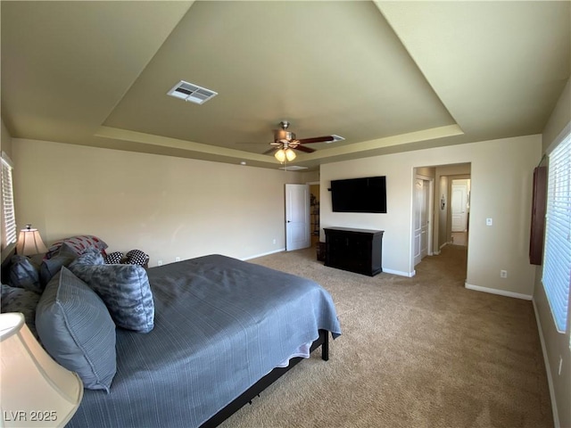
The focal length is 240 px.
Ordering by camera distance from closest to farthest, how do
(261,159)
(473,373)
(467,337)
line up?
(473,373) → (467,337) → (261,159)

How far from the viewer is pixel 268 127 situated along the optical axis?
344 cm

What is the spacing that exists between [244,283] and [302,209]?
527cm

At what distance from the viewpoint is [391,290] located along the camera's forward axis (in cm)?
390

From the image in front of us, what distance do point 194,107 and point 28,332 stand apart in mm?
2636

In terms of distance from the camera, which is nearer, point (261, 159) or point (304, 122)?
point (304, 122)

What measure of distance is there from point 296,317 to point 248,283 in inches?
22.2

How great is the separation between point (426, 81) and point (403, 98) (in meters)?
0.37

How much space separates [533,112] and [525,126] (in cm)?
57

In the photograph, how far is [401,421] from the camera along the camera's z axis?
1.64m

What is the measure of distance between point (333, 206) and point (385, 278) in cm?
196

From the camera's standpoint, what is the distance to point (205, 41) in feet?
5.40

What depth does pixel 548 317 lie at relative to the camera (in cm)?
221

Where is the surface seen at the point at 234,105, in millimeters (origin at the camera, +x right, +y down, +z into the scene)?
(-559, -1182, 2660)

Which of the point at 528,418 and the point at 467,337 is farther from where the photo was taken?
the point at 467,337

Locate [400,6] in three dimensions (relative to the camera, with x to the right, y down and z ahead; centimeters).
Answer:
(55, -100, 117)

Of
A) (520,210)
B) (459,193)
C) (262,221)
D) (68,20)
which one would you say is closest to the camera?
(68,20)

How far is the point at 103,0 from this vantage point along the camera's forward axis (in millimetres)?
1071

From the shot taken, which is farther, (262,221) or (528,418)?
(262,221)

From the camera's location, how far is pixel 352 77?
2.11 metres

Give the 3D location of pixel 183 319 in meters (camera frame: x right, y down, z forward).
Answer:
(-0.67, 0.69, 1.60)

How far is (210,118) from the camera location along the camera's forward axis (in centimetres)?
307

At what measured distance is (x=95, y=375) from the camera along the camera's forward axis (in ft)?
3.38
